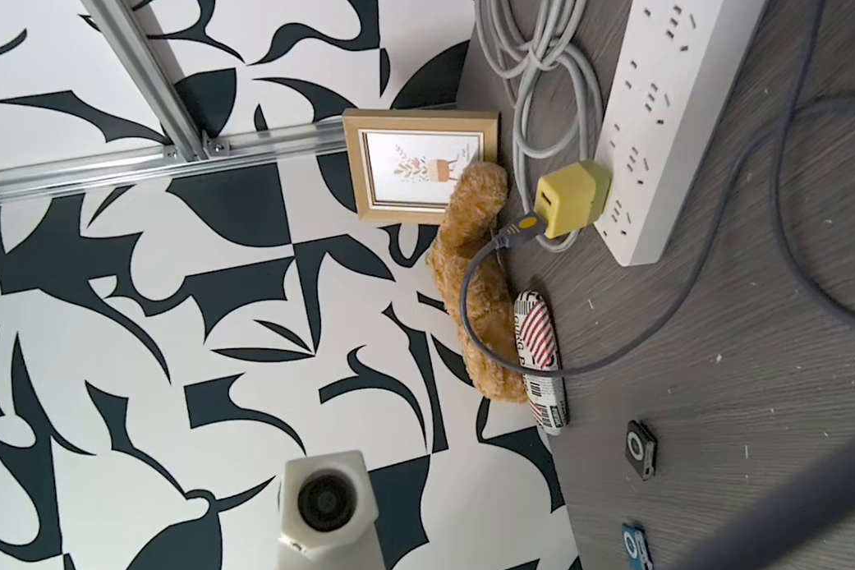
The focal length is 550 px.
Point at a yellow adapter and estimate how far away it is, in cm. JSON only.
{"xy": [569, 194], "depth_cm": 37.7}
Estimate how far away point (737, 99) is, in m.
0.302
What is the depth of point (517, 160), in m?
0.610
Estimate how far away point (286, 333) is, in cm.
78.4
